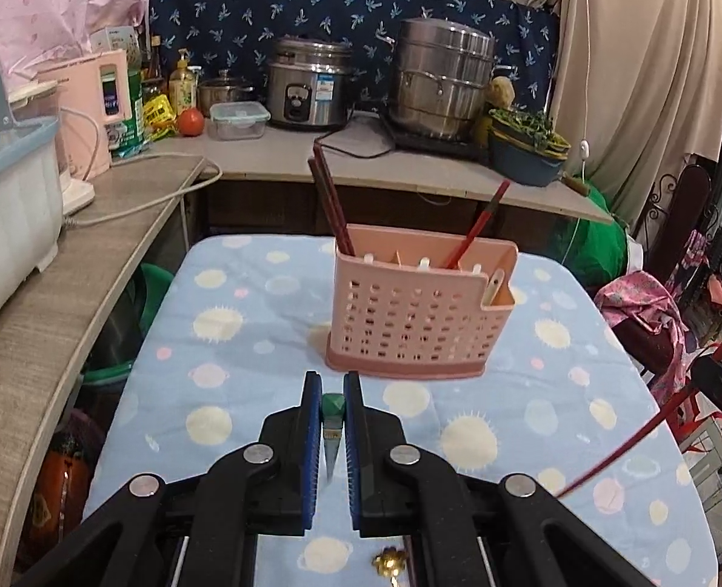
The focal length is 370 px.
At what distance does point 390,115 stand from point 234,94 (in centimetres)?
48.0

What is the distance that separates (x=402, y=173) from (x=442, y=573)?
83.6 cm

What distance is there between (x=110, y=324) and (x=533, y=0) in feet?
5.333

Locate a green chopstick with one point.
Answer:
(333, 440)

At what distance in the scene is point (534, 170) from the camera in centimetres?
87.5

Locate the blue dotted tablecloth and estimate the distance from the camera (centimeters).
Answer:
(234, 352), 40.1 centimeters

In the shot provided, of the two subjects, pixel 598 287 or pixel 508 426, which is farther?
pixel 598 287

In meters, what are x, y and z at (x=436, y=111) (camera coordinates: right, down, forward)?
(0.204, -0.472, 0.883)

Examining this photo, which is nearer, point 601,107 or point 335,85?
point 335,85

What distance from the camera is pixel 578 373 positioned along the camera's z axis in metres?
0.433

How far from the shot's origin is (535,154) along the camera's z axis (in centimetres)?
83.3

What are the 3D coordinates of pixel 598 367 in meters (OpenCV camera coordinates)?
(0.340, 0.106, 0.447)

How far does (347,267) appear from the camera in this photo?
0.323 m

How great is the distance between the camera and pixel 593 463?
32.7 cm

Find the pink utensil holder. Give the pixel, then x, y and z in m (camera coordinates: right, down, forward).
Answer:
(416,310), at (0.052, 0.016, 0.347)

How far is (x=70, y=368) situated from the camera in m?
0.265

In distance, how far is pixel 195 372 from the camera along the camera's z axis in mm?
369

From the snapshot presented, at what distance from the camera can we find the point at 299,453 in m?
0.077

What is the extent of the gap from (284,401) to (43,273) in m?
0.352

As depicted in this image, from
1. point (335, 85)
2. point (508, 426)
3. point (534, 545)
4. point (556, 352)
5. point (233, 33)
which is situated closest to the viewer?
point (534, 545)
